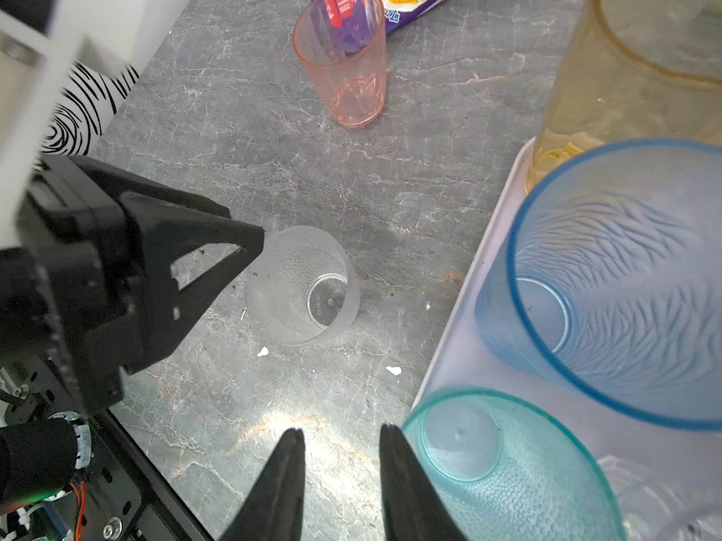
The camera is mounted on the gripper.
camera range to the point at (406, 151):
28.2 centimetres
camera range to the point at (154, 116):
36.8 centimetres
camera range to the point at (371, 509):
22.3 centimetres
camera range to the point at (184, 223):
11.8 centimetres
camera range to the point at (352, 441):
23.6 centimetres
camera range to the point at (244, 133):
32.9 centimetres
